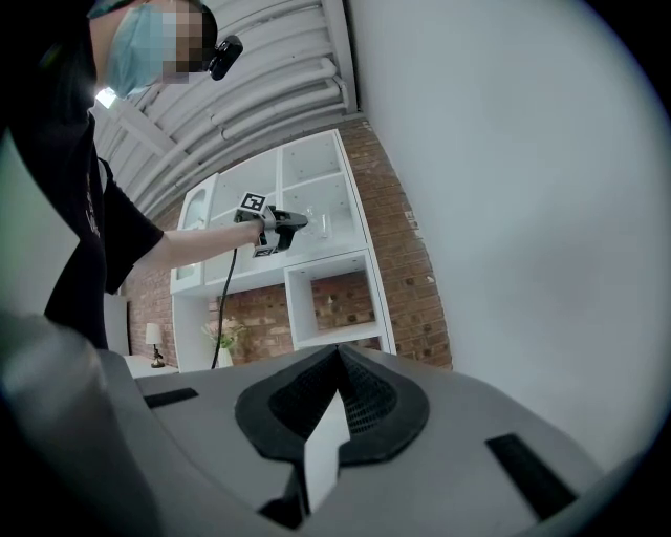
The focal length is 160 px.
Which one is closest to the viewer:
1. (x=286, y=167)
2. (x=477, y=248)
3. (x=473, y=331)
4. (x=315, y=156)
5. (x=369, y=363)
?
(x=369, y=363)

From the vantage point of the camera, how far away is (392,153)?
2.718 ft

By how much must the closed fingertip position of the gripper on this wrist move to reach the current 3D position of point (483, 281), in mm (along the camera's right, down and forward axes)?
(457, -10, 277)

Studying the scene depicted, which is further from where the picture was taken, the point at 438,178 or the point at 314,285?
the point at 314,285

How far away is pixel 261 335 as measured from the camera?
80.3 centimetres

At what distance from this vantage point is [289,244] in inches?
17.79

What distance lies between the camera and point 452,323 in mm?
601

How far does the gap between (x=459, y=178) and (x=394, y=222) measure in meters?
0.436

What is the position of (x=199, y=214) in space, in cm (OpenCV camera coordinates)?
(-72.6, -28.0, 65.9)

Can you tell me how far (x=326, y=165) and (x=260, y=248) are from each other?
74.2cm

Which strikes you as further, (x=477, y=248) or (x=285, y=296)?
(x=285, y=296)

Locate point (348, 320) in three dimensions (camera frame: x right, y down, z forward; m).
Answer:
(0.055, 0.257, 0.744)

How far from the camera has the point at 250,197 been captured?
0.353 m

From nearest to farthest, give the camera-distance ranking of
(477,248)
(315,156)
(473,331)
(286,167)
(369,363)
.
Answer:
1. (369,363)
2. (477,248)
3. (473,331)
4. (286,167)
5. (315,156)

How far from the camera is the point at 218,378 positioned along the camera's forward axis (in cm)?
5.3

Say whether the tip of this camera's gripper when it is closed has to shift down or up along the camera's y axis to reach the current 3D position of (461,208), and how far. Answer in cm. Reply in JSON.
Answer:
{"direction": "up", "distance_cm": 24.6}

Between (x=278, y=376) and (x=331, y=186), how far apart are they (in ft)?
2.229

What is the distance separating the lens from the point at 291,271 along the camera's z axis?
519 mm

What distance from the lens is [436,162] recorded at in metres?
0.466

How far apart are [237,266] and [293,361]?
902 mm

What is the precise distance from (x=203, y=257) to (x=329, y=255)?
0.345 meters

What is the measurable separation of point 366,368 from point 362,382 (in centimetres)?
1.1

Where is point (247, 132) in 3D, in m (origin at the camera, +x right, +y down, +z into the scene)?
(-0.788, -1.192, 1.036)

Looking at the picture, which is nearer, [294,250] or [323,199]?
[294,250]

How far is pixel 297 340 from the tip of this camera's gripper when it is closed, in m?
0.413

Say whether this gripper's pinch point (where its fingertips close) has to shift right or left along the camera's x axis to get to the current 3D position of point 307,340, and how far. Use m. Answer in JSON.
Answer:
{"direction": "left", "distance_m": 0.088}

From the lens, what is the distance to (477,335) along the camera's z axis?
42.8cm
